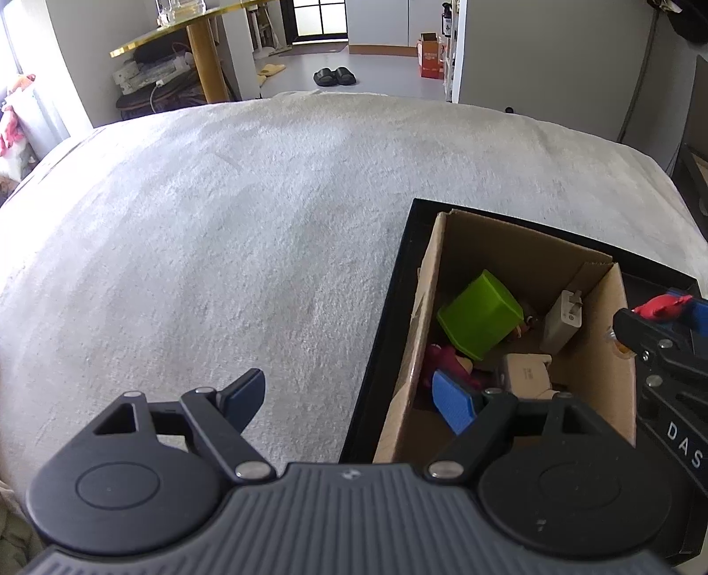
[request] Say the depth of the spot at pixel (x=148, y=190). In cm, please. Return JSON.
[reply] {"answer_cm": 45}
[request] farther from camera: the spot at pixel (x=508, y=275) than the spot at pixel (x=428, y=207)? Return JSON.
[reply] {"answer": false}
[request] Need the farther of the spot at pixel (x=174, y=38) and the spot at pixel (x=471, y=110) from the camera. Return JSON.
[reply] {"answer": "spot at pixel (x=174, y=38)"}
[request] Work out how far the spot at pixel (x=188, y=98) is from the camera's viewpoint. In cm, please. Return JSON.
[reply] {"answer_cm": 106}
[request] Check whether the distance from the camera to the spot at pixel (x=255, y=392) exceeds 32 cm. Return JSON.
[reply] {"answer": false}
